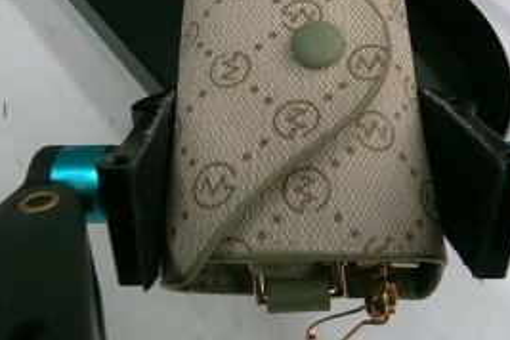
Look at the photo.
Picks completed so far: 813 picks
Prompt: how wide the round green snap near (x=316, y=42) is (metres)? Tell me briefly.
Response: Best guess: 0.011 m.

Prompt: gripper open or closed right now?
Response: Partly open, jaws on either side of the item

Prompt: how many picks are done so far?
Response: 813 picks have been completed so far.

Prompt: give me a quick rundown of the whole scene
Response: A beige patterned pouch with green trim sits between two black gripper jaws. Gold-coloured metal clips stick out of its lower end, and a dark arm with a shiny blue part is on the left. The surface behind is pale, with a large black object near the top.

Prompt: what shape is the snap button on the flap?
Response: The snap button is round with a slightly domed top.

